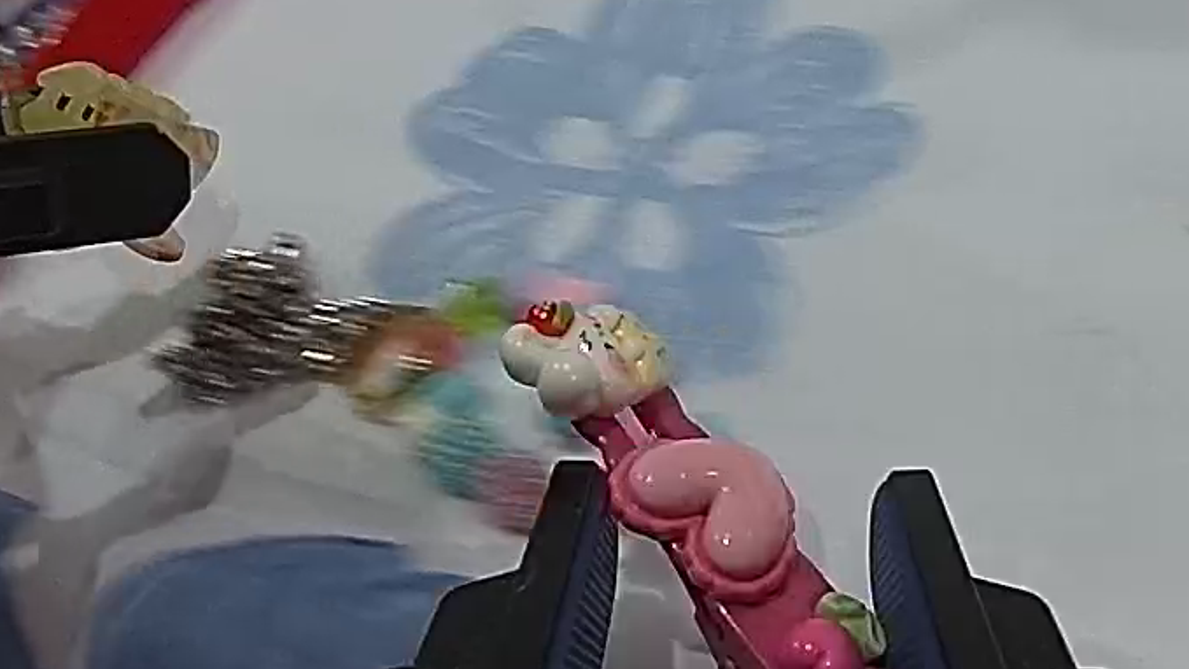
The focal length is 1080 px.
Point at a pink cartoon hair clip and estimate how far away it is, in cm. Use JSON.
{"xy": [794, 648], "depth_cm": 10.5}
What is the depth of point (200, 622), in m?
0.144
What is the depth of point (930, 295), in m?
0.181
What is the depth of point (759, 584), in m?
0.110
